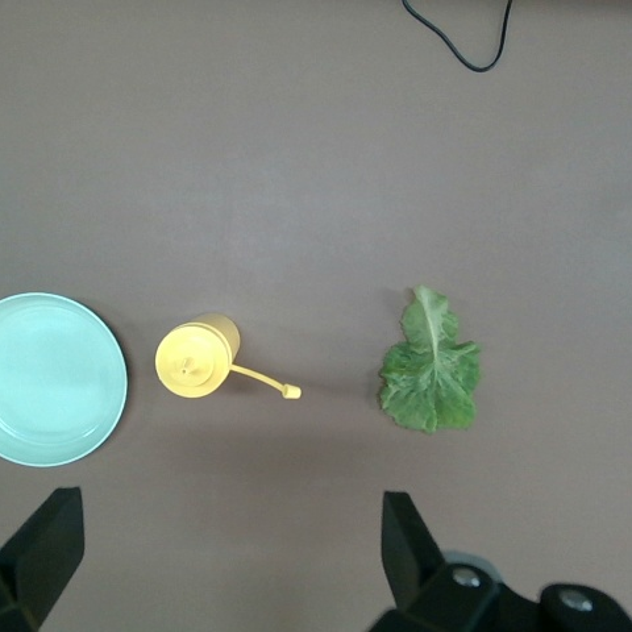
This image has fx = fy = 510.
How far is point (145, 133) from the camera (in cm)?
57.7
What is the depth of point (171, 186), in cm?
58.1
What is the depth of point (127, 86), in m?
0.573
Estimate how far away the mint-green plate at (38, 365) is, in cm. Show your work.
Physical span: about 19.6 cm
Edge pixels: (39, 294), (39, 465)
Span in pixels = 465 - 294 = 171 px
Distance from the camera = focal length * physical span / span in pixels = 510 * 19.6 / 171 = 58.5 cm
